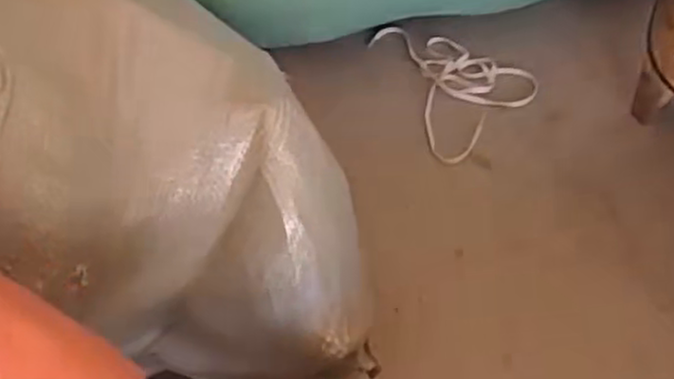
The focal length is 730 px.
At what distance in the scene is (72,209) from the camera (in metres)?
0.460

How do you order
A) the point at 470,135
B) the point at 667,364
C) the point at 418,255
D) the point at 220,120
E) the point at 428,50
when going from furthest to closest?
1. the point at 428,50
2. the point at 470,135
3. the point at 418,255
4. the point at 667,364
5. the point at 220,120

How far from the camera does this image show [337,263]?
61.8 centimetres

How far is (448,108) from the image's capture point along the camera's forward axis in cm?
99.8

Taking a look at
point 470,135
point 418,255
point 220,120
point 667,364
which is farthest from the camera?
point 470,135

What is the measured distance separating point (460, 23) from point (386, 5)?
0.136m

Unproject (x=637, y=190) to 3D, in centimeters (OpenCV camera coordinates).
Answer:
(36.4, 0.2, 88.0)

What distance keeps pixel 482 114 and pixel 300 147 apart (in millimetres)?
465

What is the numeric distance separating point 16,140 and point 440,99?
0.682 metres

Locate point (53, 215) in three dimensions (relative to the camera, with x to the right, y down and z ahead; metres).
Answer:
(-0.172, 0.016, 0.442)

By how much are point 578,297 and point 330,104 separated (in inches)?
16.26

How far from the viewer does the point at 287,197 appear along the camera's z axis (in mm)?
574

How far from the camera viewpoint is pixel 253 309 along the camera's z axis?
1.924ft

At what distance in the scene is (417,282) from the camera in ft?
2.701

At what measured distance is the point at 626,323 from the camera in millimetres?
773

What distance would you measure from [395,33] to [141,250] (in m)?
0.668

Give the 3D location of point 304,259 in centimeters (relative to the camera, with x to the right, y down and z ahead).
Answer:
(-2.7, 5.7, 59.7)

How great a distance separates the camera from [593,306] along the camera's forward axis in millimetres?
791

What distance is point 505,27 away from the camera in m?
1.065

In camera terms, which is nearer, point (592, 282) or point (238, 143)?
point (238, 143)

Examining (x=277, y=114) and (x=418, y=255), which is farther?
(x=418, y=255)

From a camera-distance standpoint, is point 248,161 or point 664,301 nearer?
point 248,161

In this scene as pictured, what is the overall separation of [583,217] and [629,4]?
1.180 ft
